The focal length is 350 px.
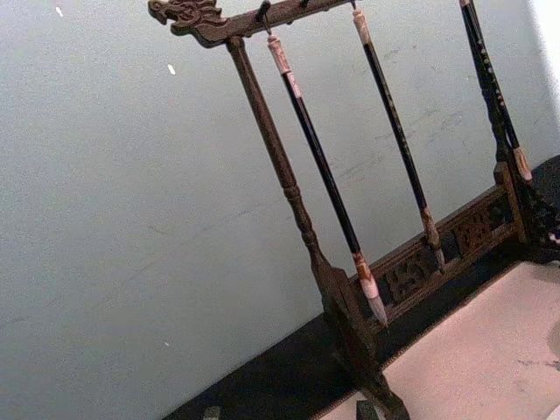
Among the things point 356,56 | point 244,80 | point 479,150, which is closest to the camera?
point 244,80

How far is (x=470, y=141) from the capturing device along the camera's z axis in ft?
1.730

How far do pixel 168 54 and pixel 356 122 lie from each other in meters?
0.242

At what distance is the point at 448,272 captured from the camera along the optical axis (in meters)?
0.341

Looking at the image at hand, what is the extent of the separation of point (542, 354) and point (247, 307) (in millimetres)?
310

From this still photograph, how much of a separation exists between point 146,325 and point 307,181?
10.30 inches

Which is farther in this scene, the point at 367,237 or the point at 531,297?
the point at 367,237

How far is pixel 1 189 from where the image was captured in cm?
33.1

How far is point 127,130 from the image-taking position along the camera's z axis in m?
0.360

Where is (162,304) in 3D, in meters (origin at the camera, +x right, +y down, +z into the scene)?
(-0.141, 0.118, 0.408)

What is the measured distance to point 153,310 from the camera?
1.330 feet

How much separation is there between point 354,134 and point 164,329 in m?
0.343

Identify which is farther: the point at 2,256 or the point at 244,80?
the point at 2,256

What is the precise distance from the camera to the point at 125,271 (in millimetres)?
386

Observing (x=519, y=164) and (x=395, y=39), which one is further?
(x=395, y=39)

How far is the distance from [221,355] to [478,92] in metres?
0.528

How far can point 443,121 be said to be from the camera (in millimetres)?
503

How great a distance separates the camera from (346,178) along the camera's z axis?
0.464 m

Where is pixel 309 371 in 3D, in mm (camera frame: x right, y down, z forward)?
(30, 177, 365)

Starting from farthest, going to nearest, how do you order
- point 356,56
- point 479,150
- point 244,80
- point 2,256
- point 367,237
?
point 479,150
point 367,237
point 356,56
point 2,256
point 244,80

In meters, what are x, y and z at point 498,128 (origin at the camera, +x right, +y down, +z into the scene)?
(0.229, -0.081, 0.360)

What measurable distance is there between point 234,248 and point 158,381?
190 millimetres

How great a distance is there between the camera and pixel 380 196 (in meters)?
0.488
